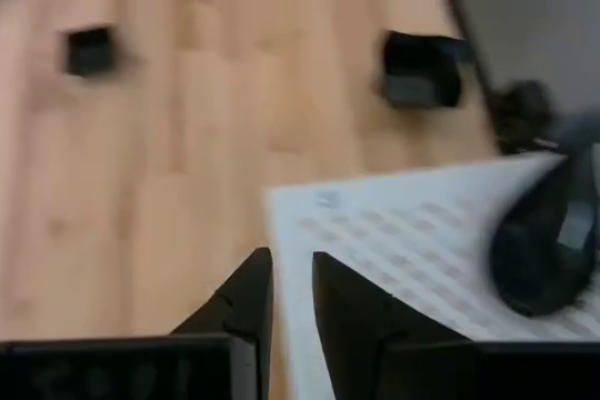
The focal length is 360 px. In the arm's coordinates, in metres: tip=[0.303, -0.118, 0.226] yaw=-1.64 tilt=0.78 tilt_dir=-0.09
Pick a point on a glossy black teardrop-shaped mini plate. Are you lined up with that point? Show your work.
Glossy black teardrop-shaped mini plate: at (545, 240)
Going straight down, the gripper lands at: (283, 302)
Offset right in the picture ≈ 0.117 m
Offset up in the picture ≈ 0.022 m
Picture right, in the arm's axes = (cos(yaw), sin(yaw)) = (cos(-1.64), sin(-1.64)) = (-0.069, -0.998)
Picture up, in the arm's axes = (-sin(yaw), cos(yaw)) = (0.998, -0.069)
Move = offset right × picture right + offset up × picture up = 0.117 × (-0.069, -0.998) + 0.022 × (0.998, -0.069) = (0.014, -0.118) m
New position = tip + move = (0.303, -0.118) + (0.014, -0.118) = (0.317, -0.236) m
Length of the move = √(0.014² + (-0.118)²) = 0.119 m
Lined up (within 0.02 m)? 0.119 ≥ 0.02, so no
